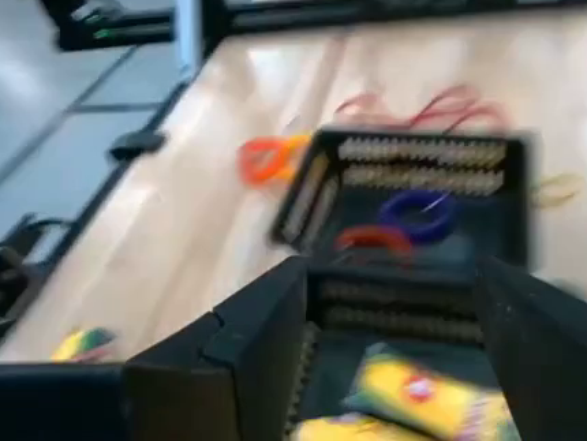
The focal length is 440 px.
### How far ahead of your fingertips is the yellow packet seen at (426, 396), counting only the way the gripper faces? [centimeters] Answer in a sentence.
For the fingertips to be even with the yellow packet seen at (426, 396), the arm must advance 7.2 cm.

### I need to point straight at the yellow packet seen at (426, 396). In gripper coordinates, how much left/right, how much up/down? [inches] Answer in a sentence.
The in-plane displacement from the gripper axis to the yellow packet seen at (426, 396) amounts to 1.1 in right and 4.4 in down.

